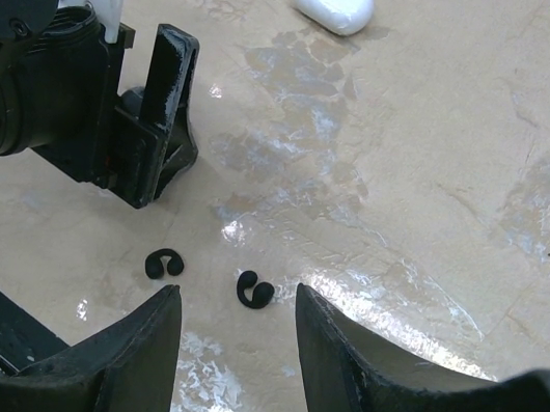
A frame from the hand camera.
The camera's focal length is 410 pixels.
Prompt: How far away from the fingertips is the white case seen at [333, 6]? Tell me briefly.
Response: roughly 26.4 centimetres

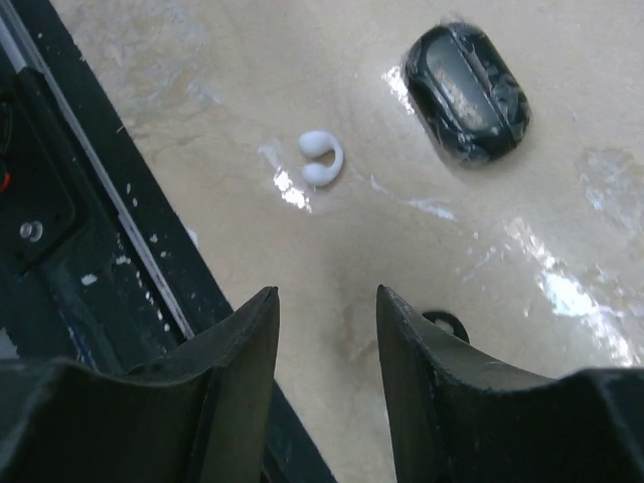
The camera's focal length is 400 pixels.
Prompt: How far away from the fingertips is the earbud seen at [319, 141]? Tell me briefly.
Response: roughly 9.0 centimetres

